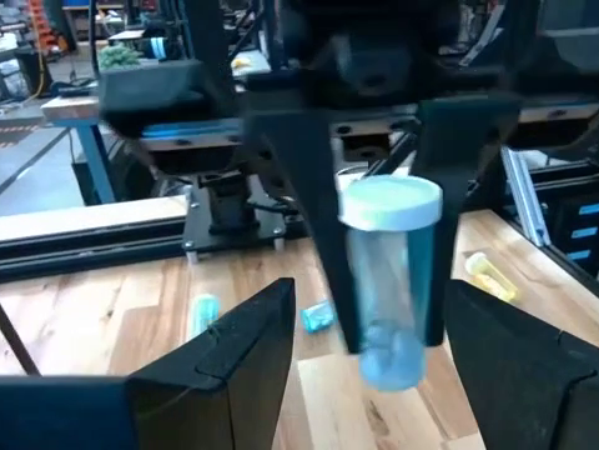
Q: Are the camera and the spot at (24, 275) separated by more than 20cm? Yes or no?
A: yes
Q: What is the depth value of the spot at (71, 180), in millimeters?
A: 3015
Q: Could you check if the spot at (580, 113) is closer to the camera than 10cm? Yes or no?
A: no
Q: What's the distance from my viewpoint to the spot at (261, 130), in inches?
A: 5.2
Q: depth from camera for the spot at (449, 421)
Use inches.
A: 11.4
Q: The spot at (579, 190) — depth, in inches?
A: 22.3
